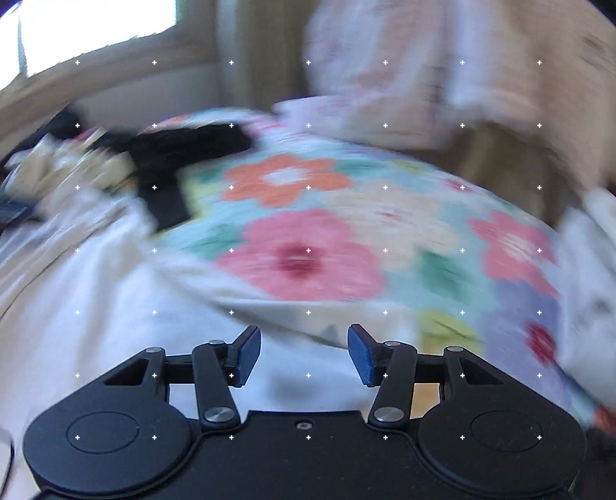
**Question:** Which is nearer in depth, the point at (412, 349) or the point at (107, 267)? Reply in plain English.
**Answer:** The point at (412, 349) is closer.

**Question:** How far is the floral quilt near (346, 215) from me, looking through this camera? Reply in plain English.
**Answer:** Approximately 321 mm.

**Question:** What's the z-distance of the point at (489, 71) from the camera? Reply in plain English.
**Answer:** Close to 327 mm.

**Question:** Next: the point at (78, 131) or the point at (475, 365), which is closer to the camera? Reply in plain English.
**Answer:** The point at (475, 365), it seems.

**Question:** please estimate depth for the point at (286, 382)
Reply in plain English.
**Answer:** I'd say 182 mm.

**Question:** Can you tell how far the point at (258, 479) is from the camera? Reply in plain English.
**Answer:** Roughly 38 mm from the viewpoint.

